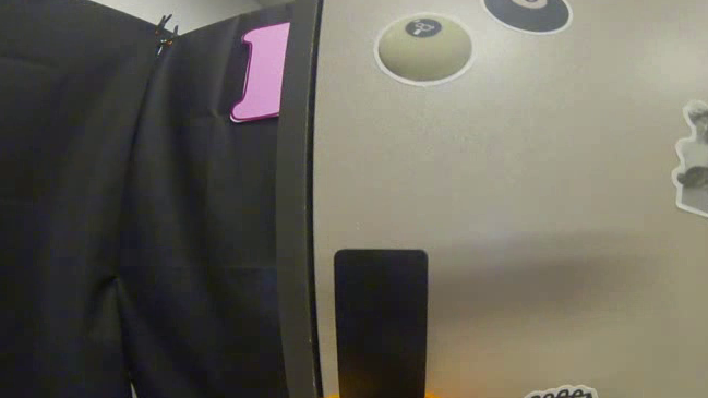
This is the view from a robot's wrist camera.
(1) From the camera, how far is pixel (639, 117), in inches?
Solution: 4.7
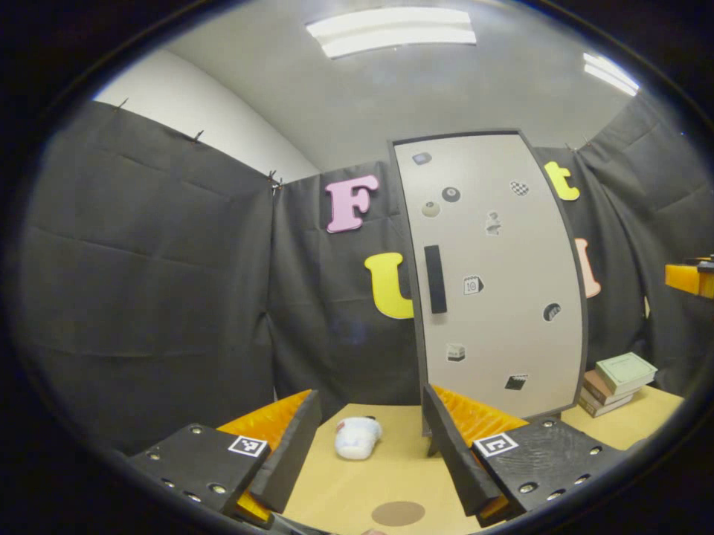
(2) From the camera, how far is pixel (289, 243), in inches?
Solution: 49.5
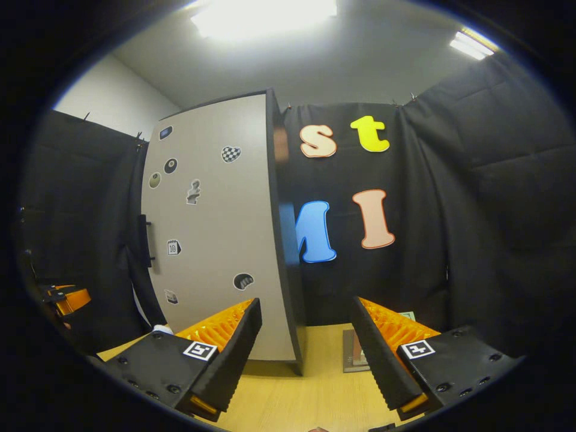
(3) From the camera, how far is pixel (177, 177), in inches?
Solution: 16.9
